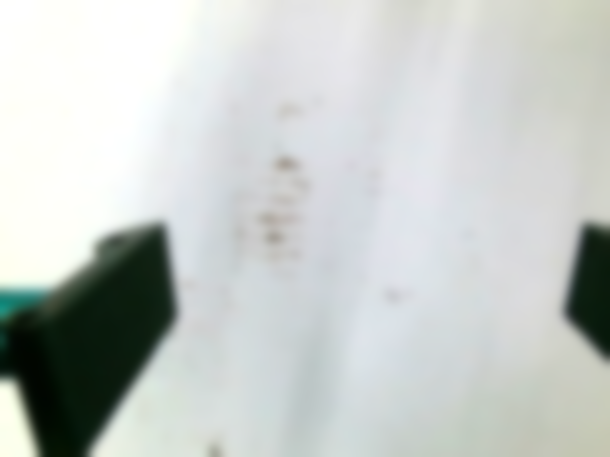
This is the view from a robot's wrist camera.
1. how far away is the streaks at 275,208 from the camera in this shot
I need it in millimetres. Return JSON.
{"estimate_mm": 256}
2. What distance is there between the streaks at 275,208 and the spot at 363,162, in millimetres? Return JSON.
{"estimate_mm": 61}
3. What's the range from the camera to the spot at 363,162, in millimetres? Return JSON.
{"estimate_mm": 253}
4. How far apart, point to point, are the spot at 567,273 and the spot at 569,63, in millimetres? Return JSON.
{"estimate_mm": 130}
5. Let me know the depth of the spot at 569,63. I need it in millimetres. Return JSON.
{"estimate_mm": 244}
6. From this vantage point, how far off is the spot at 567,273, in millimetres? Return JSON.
{"estimate_mm": 243}
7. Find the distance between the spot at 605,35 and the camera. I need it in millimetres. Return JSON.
{"estimate_mm": 243}
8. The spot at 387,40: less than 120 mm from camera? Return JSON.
{"estimate": false}
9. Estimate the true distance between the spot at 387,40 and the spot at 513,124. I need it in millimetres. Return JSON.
{"estimate_mm": 94}
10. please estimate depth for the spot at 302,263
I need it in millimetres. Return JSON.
{"estimate_mm": 254}
